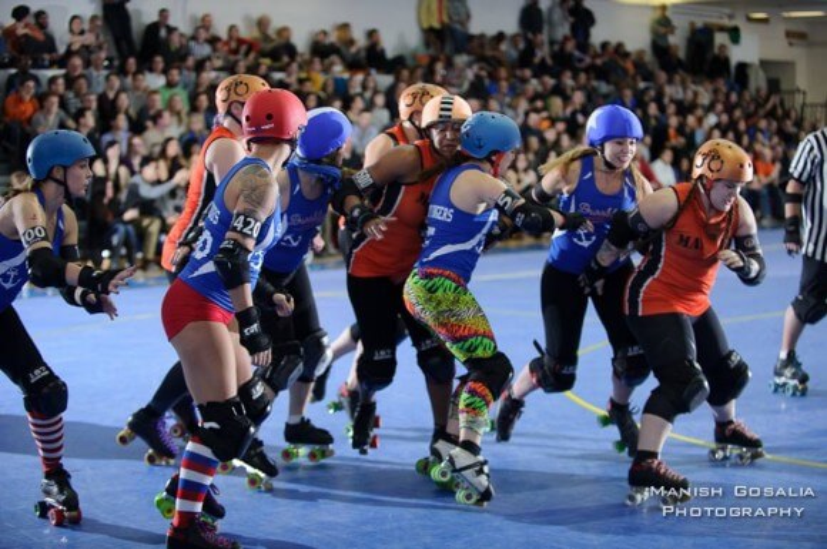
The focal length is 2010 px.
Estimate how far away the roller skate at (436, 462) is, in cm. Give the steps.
Endpoints: (440, 432), (441, 490)
True size ≈ 26.5 cm
Size in the image = √((441 - 440)² + (490 - 432)²) = 58 px
Depth = focal length × true size / size in the image = 2010 × 26.5 / 58 = 918.4 cm
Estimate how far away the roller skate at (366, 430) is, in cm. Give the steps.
Endpoints: (366, 401), (363, 454)
True size ≈ 25.5 cm
Size in the image = √((366 - 363)² + (454 - 401)²) = 53 px
Depth = focal length × true size / size in the image = 2010 × 25.5 / 53 = 967.1 cm
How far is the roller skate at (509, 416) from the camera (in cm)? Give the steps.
Endpoints: (517, 398), (496, 440)
True size ≈ 24.0 cm
Size in the image = √((517 - 496)² + (440 - 398)²) = 47 px
Depth = focal length × true size / size in the image = 2010 × 24.0 / 47 = 1026.4 cm
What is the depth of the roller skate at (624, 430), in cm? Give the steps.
Endpoints: (611, 398), (631, 456)
True size ≈ 30.1 cm
Size in the image = √((631 - 611)² + (456 - 398)²) = 61 px
Depth = focal length × true size / size in the image = 2010 × 30.1 / 61 = 991.8 cm
